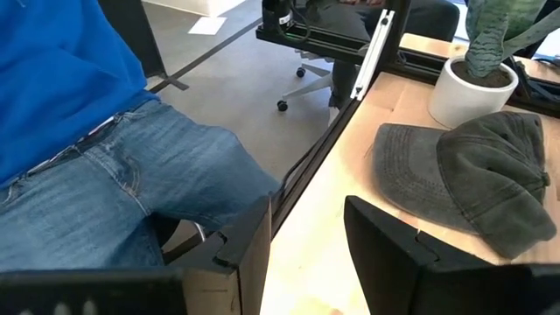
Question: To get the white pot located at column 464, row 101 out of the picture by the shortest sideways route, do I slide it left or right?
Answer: right

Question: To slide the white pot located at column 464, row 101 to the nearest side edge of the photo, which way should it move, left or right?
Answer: right

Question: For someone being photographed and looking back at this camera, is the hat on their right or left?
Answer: left

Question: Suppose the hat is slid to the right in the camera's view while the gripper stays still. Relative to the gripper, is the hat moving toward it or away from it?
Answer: away from it

